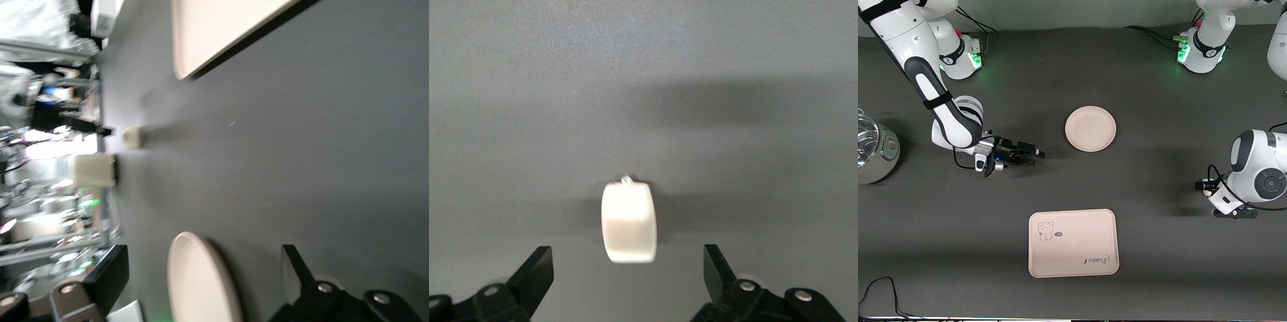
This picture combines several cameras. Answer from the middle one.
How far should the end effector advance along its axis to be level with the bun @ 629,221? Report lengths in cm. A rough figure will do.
3 cm
